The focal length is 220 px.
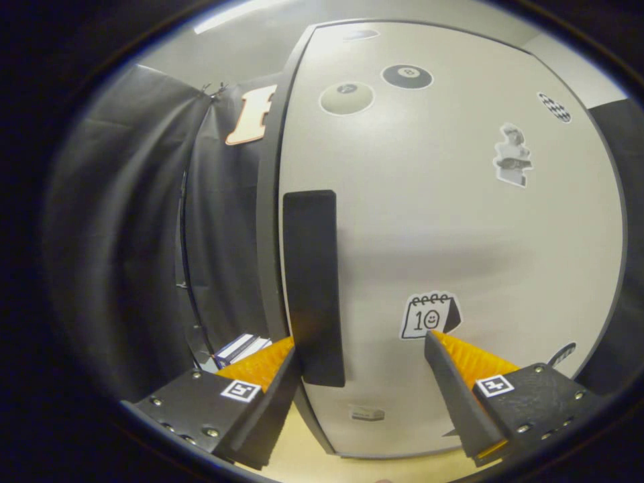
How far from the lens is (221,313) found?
741mm

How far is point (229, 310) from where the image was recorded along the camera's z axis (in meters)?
0.74

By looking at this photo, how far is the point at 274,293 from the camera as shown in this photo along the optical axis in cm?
13.8

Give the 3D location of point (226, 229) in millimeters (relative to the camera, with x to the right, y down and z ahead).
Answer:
(-346, -53, 740)

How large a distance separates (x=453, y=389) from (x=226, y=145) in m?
0.95

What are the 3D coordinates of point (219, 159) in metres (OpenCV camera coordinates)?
(-0.413, -0.356, 0.736)

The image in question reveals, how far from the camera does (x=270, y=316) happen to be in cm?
14.1

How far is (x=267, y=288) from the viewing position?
0.14 metres

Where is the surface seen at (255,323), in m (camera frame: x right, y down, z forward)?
(-0.253, 0.328, 0.725)

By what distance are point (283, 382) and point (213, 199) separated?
2.633ft

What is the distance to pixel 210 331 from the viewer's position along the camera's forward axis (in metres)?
0.74

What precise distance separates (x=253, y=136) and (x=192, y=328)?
0.87 meters

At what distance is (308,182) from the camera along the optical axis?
0.14 meters

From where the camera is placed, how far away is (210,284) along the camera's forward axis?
2.430ft

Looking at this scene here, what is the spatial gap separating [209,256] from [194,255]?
69mm

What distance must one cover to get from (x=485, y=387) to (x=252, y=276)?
2.441 feet

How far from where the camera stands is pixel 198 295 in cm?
73.7

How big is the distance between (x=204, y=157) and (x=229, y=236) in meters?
0.40
